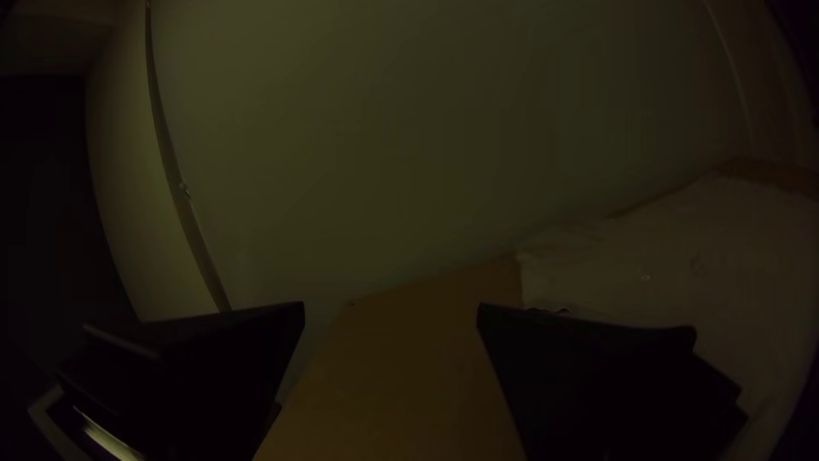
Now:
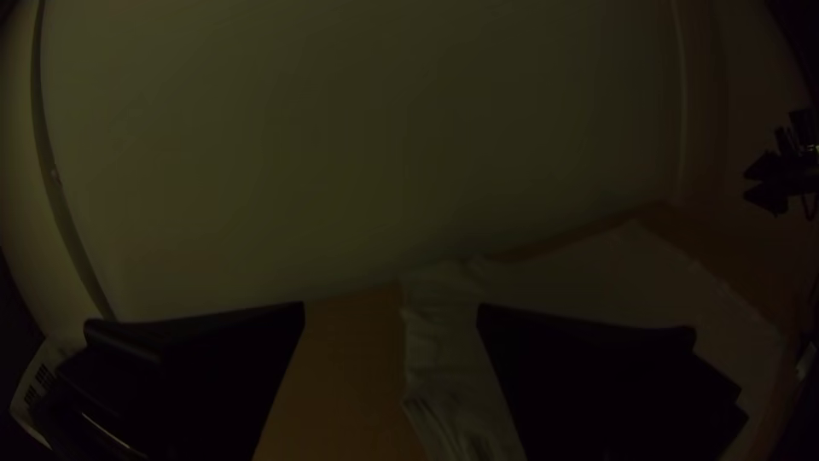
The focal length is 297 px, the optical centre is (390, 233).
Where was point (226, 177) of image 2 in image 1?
[351, 165]
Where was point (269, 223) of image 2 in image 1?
[390, 202]
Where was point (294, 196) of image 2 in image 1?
[411, 177]
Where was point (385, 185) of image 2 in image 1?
[486, 161]
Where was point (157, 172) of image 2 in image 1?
[288, 165]
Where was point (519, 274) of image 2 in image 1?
[615, 224]
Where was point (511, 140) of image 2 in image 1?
[582, 111]
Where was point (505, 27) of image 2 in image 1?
[548, 19]
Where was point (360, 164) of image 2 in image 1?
[462, 144]
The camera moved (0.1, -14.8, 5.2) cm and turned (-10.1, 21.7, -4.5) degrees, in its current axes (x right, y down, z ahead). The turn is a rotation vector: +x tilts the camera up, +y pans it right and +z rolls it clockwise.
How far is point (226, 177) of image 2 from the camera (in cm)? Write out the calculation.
In image 1: (351, 165)
Lens distortion: too large to triangulate
Estimated depth ≈ 40.5 cm
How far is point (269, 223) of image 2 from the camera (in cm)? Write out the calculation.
In image 1: (390, 202)
Lens distortion: too large to triangulate
Estimated depth ≈ 45.9 cm
